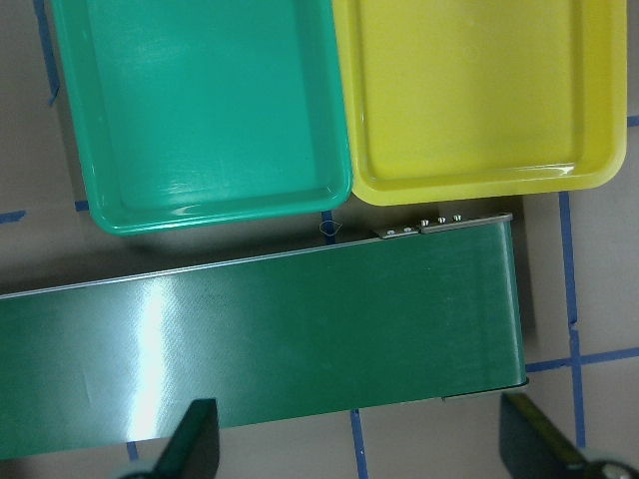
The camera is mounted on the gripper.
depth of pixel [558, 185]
about 43.2 cm

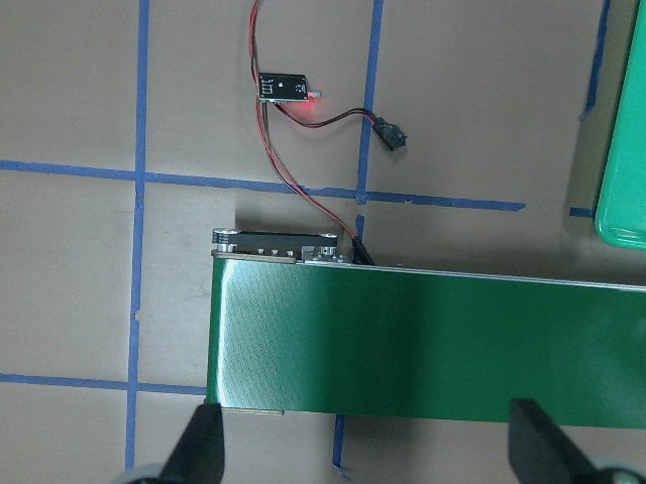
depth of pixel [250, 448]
about 55.1 cm

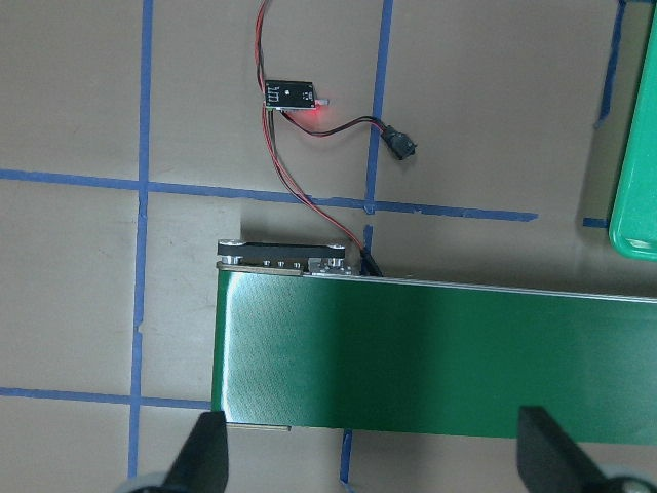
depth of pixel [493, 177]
about 51.4 cm

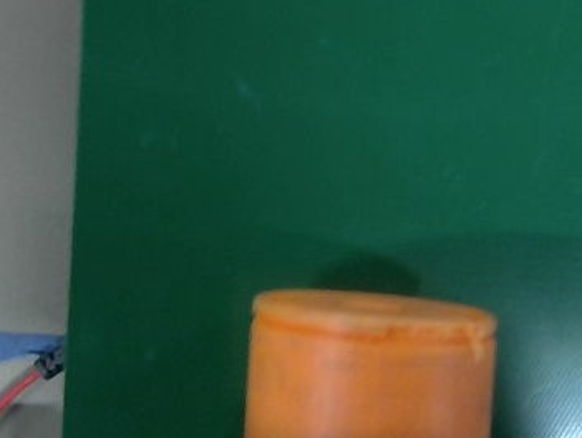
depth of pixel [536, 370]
about 16.2 cm

